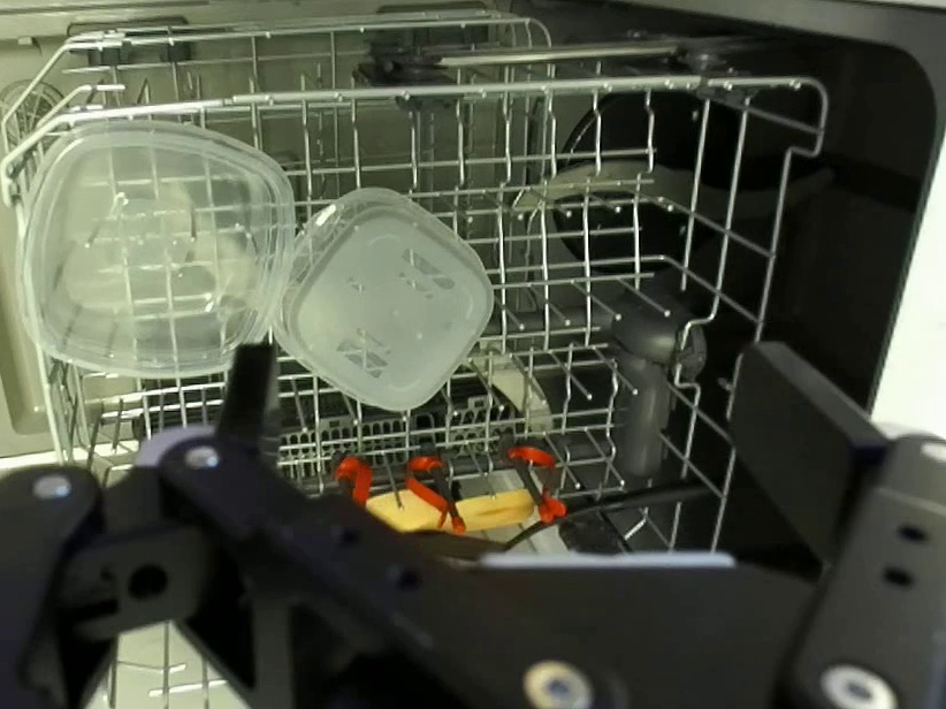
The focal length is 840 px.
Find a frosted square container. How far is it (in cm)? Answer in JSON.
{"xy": [390, 300], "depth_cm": 64.7}
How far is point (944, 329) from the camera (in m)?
0.423
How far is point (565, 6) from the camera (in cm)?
92.4
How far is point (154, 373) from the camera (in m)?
0.607
